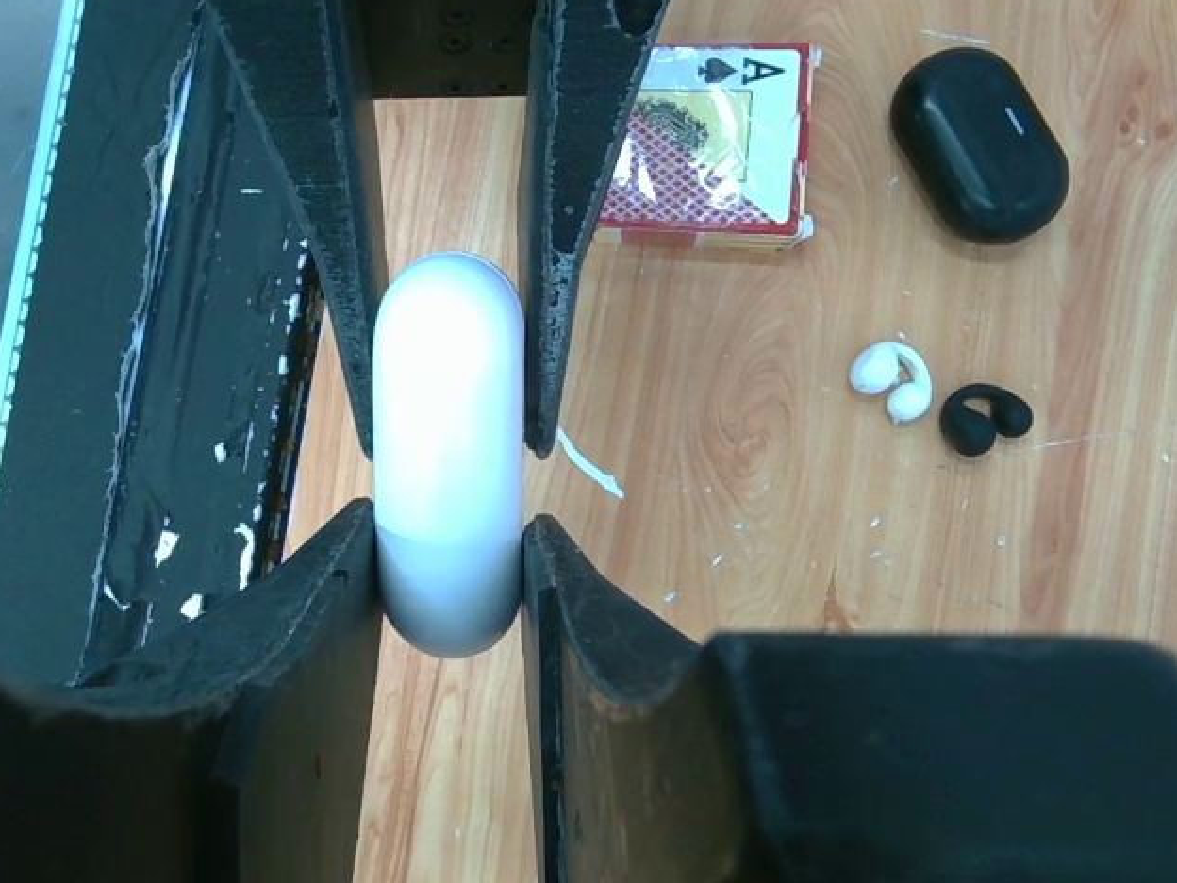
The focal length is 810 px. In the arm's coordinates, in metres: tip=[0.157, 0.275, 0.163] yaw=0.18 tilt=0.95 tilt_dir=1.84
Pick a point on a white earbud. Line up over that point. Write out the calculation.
White earbud: at (889, 357)
Where the gripper would land: (451, 525)
Error right in the image ~ 0.123 m
Error up in the image ~ 0.048 m
Image right, in the arm's axes = (cos(yaw), sin(yaw)) = (cos(0.18), sin(0.18)) = (0.984, 0.179)
Image up, in the arm's axes = (-sin(yaw), cos(yaw)) = (-0.179, 0.984)
Move = error right * image right + error up * image up = 0.123 * (0.984, 0.179) + 0.048 * (-0.179, 0.984) = (0.112, 0.069) m
Goal = tip + move = (0.157, 0.275) + (0.112, 0.069) = (0.269, 0.344) m
Length of the move = sqrt(0.112**2 + 0.069**2) = 0.132 m
Lined up already (within 0.02 m)? 0.132 >= 0.02, so no
